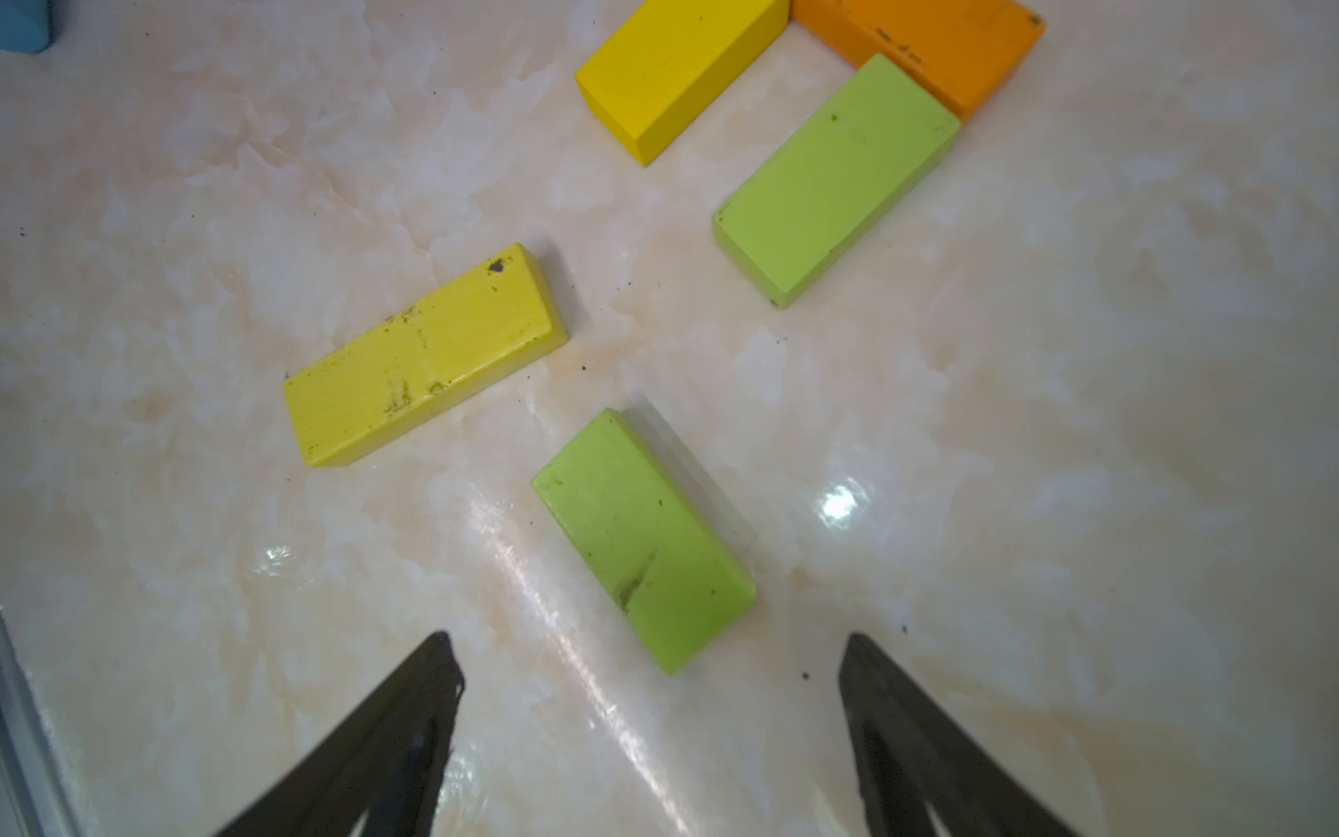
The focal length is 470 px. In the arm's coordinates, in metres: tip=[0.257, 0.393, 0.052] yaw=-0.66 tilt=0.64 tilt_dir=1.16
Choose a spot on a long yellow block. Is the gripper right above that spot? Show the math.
Long yellow block: pixel (485, 323)
Going straight down, the gripper lands at: (675, 637)
Error right in the picture ≈ -0.057 m
Error up in the picture ≈ 0.078 m
Picture right, in the arm's axes = (cos(yaw), sin(yaw)) = (cos(-0.66), sin(-0.66)) = (0.790, -0.613)
Picture up, in the arm's axes = (-sin(yaw), cos(yaw)) = (0.613, 0.790)
Move = error right * picture right + error up * picture up = -0.057 * (0.790, -0.613) + 0.078 * (0.613, 0.790) = (0.003, 0.097) m
Goal = tip + move = (0.257, 0.393) + (0.003, 0.097) = (0.260, 0.490) m
Length of the move = sqrt(0.003^2 + 0.097^2) = 0.097 m
Lined up (within 0.02 m)? 0.097 >= 0.02, so no
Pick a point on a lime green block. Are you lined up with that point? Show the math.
Lime green block: pixel (876, 137)
Going straight down, the gripper lands at: (675, 637)
Error right in the picture ≈ 0.053 m
Error up in the picture ≈ 0.121 m
Picture right, in the arm's axes = (cos(yaw), sin(yaw)) = (cos(-0.66), sin(-0.66)) = (0.790, -0.613)
Picture up, in the arm's axes = (-sin(yaw), cos(yaw)) = (0.613, 0.790)
Move = error right * picture right + error up * picture up = 0.053 * (0.790, -0.613) + 0.121 * (0.613, 0.790) = (0.116, 0.063) m
Goal = tip + move = (0.257, 0.393) + (0.116, 0.063) = (0.373, 0.456) m
Length of the move = sqrt(0.116^2 + 0.063^2) = 0.132 m
Lined up (within 0.02 m)? 0.132 >= 0.02, so no
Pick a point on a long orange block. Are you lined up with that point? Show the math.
Long orange block: pixel (959, 44)
Going straight down, the gripper lands at: (675, 637)
Error right in the picture ≈ 0.075 m
Error up in the picture ≈ 0.143 m
Picture right, in the arm's axes = (cos(yaw), sin(yaw)) = (cos(-0.66), sin(-0.66)) = (0.790, -0.613)
Picture up, in the arm's axes = (-sin(yaw), cos(yaw)) = (0.613, 0.790)
Move = error right * picture right + error up * picture up = 0.075 * (0.790, -0.613) + 0.143 * (0.613, 0.790) = (0.147, 0.067) m
Goal = tip + move = (0.257, 0.393) + (0.147, 0.067) = (0.404, 0.460) m
Length of the move = sqrt(0.147^2 + 0.067^2) = 0.162 m
Lined up (within 0.02 m)? 0.162 >= 0.02, so no
